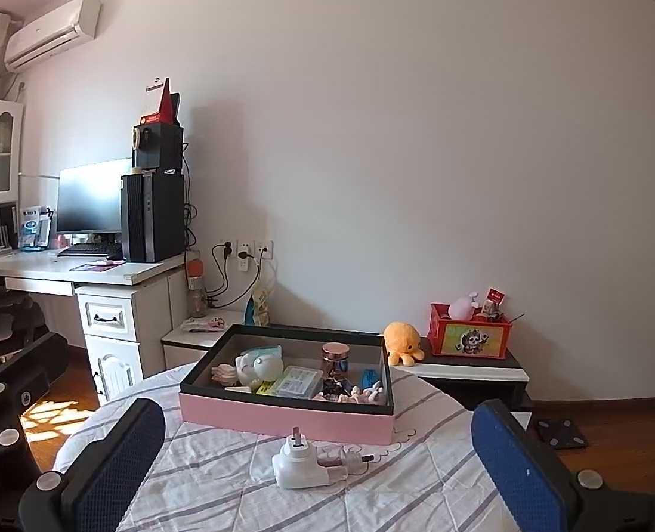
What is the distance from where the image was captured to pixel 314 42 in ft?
4.90

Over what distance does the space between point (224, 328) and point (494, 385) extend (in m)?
1.11

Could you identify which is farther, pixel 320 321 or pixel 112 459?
pixel 320 321

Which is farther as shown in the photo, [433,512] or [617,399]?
[617,399]

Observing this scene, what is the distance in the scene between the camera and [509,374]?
1.27 metres

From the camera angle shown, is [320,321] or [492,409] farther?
[320,321]

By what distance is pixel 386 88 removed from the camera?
1498 mm

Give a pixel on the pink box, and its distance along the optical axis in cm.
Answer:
(284,418), 43.2 cm

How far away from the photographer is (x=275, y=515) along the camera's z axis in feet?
0.99

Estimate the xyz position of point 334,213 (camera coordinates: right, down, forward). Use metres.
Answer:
(0.030, -0.230, 1.611)

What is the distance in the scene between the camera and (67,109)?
1.68 m

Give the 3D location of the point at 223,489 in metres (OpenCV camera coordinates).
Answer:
(-0.111, 0.236, 0.328)

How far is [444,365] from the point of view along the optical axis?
4.443 feet

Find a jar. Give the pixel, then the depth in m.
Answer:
(336, 359), 0.579 m

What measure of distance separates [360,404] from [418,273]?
1.25 meters

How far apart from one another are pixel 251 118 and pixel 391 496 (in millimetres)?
1612

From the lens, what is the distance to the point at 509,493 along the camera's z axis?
75 millimetres

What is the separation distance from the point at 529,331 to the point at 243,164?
157.8 centimetres

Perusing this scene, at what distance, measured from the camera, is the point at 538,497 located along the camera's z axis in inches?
2.45
